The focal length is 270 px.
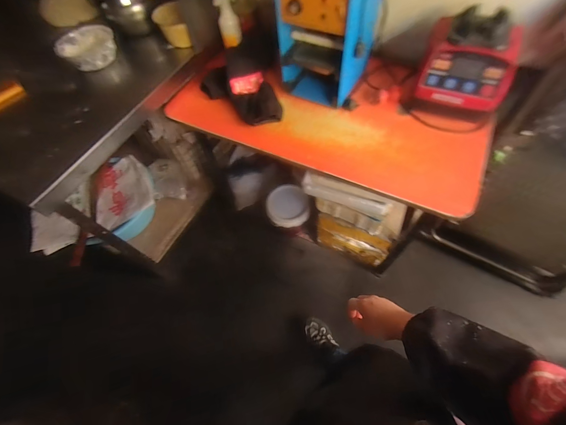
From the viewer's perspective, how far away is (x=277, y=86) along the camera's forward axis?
0.957 m

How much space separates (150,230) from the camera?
52.00 inches

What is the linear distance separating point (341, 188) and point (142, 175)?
0.957 m

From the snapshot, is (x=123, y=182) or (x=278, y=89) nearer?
(x=278, y=89)

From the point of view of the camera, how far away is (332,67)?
81.0 cm

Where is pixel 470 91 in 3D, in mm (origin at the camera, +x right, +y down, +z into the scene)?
(502, -322, 728)

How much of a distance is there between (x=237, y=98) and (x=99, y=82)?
59.9 cm

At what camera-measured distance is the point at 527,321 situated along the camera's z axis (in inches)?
47.91

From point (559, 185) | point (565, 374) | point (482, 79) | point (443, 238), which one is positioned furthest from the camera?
point (443, 238)

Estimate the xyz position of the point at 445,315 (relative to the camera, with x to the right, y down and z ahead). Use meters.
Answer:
(0.233, 0.147, 0.392)

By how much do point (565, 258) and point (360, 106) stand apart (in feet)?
3.139

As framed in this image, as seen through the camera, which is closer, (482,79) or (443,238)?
(482,79)

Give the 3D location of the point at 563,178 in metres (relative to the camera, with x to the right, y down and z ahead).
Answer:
(0.899, -0.107, 0.875)

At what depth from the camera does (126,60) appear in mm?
1162

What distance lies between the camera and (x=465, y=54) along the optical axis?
2.261 feet

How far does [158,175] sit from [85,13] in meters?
0.912

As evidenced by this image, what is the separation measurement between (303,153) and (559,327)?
4.451 ft

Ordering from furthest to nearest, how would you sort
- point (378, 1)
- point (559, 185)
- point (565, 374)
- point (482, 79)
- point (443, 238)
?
point (443, 238)
point (559, 185)
point (378, 1)
point (482, 79)
point (565, 374)

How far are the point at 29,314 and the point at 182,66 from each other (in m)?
1.146

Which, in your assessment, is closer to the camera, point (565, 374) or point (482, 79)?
point (565, 374)

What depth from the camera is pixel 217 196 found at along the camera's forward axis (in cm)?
148.5

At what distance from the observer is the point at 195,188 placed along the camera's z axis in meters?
1.415

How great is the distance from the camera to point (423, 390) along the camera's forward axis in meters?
0.374
